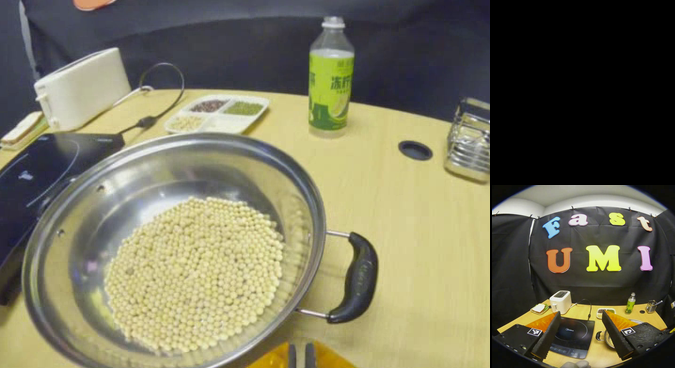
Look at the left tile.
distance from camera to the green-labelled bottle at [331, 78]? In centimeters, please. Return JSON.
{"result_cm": 39.0}
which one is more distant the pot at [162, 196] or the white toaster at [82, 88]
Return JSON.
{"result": "white toaster"}
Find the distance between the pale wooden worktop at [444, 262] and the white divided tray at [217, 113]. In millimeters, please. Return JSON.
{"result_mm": 446}
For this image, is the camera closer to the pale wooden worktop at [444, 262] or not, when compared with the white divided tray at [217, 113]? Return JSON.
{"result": true}
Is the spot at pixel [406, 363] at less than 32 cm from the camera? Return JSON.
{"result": true}
